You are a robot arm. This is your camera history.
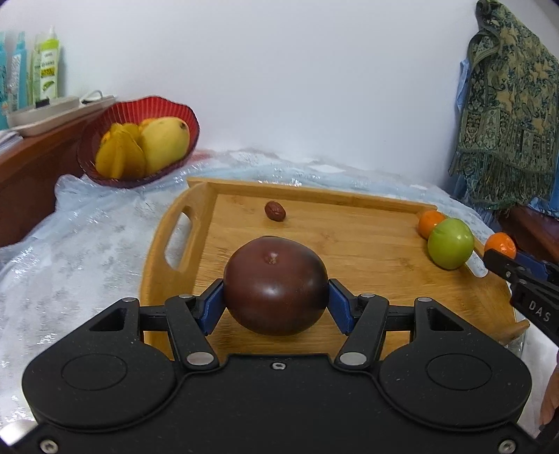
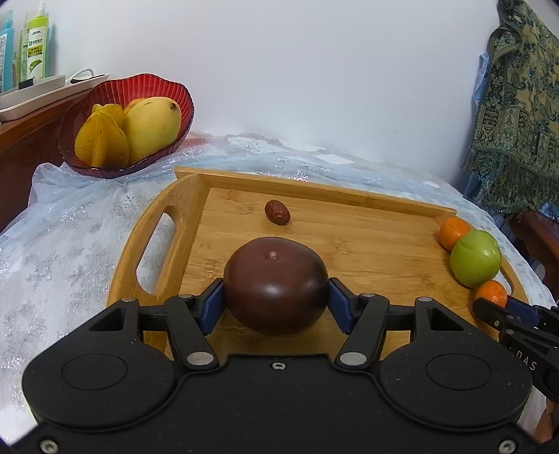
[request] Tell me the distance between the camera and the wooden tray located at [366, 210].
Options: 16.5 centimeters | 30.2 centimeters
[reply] 30.2 centimeters
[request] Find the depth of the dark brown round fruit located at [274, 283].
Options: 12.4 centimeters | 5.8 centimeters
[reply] 12.4 centimeters
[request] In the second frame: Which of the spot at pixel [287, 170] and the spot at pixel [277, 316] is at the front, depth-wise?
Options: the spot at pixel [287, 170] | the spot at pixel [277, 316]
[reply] the spot at pixel [277, 316]
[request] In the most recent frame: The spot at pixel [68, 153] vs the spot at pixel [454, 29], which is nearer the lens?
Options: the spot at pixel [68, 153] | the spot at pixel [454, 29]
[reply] the spot at pixel [68, 153]
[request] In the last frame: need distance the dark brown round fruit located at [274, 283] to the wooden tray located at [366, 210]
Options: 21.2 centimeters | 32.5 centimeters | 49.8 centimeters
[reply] 21.2 centimeters
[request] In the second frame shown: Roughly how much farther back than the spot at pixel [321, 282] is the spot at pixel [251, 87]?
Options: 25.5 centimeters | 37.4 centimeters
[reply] 37.4 centimeters
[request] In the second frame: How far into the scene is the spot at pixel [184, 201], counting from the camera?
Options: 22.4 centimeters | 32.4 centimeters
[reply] 22.4 centimeters
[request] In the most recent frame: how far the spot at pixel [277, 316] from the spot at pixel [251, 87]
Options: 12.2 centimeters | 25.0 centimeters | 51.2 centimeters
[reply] 51.2 centimeters
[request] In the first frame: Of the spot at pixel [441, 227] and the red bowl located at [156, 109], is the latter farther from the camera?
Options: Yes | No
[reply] Yes
